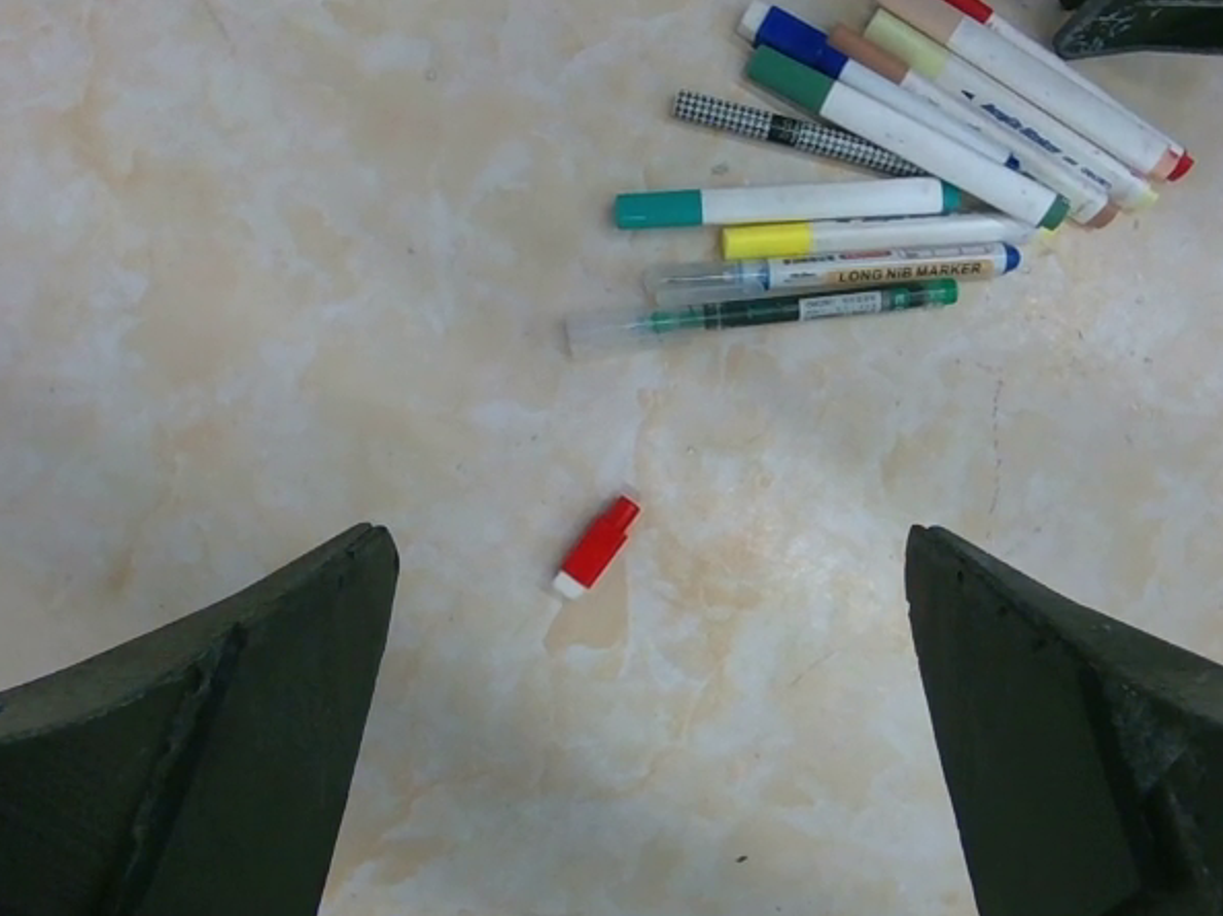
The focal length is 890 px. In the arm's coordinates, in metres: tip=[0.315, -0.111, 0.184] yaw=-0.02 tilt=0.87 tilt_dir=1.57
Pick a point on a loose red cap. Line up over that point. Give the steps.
Loose red cap: at (598, 544)
Where the gripper would land: (653, 489)
Gap right in the image ≈ -0.020 m
Gap up in the image ≈ -0.018 m
Image right, in the arm's axes = (cos(yaw), sin(yaw)) = (cos(-0.02), sin(-0.02)) = (1.000, -0.020)
Image up, in the arm's axes = (-sin(yaw), cos(yaw)) = (0.020, 1.000)
Move = gap right · image right + gap up · image up = -0.020 · (1.000, -0.020) + (-0.018) · (0.020, 1.000) = (-0.020, -0.018) m
New position = tip + move = (0.315, -0.111) + (-0.020, -0.018) = (0.295, -0.129) m
Length of the move = √((-0.020)² + (-0.018)²) = 0.027 m
Lined up before the move (within 0.02 m)? 0.027 ≥ 0.02, so no
